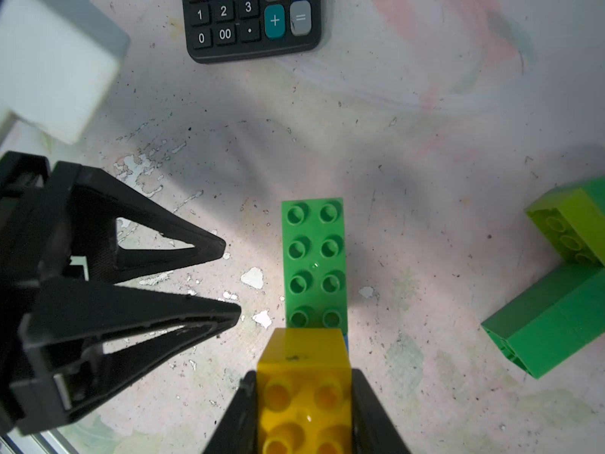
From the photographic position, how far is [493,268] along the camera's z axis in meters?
0.212

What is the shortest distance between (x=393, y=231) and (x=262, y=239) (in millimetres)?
115

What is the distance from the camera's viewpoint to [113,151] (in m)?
0.253

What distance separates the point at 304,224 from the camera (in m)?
0.127

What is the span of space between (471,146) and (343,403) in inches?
8.66

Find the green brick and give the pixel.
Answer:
(313, 260)

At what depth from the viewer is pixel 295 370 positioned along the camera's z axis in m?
0.081

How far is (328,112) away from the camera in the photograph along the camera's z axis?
0.231 metres

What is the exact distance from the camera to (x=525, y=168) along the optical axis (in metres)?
0.213

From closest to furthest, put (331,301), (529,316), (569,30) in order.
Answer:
1. (331,301)
2. (529,316)
3. (569,30)

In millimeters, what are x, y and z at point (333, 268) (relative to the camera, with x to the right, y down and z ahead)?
(15, 19, 126)

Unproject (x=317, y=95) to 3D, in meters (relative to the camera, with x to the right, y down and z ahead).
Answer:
(0.013, -0.109, 0.233)

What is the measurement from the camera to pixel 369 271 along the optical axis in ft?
0.730

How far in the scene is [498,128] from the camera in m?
0.216

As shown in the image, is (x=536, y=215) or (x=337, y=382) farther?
(x=536, y=215)

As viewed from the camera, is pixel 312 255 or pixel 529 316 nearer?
pixel 312 255

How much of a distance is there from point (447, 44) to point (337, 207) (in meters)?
0.196

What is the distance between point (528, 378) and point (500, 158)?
0.168 m

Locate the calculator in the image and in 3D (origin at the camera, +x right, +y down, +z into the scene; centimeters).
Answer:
[254,31], at (-4.1, -15.6, 22.3)
